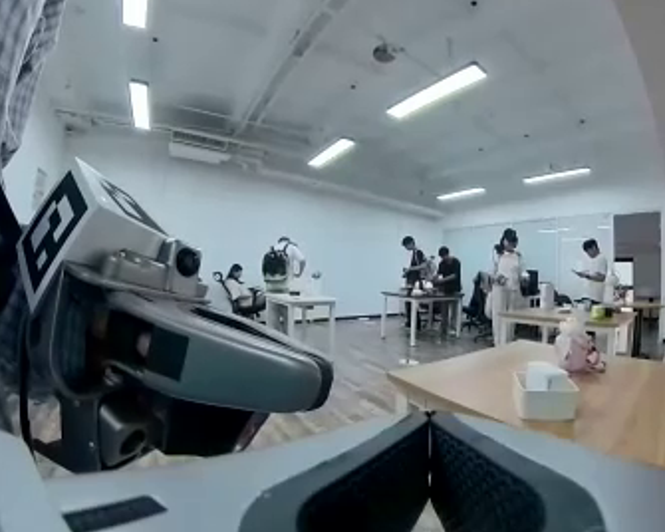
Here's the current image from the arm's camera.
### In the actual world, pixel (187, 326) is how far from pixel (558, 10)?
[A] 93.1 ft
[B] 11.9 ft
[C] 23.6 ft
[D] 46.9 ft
[B] 11.9 ft

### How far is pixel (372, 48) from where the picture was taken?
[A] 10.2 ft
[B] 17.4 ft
[A] 10.2 ft

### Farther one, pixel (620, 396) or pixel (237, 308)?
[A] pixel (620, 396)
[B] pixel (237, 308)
[B] pixel (237, 308)

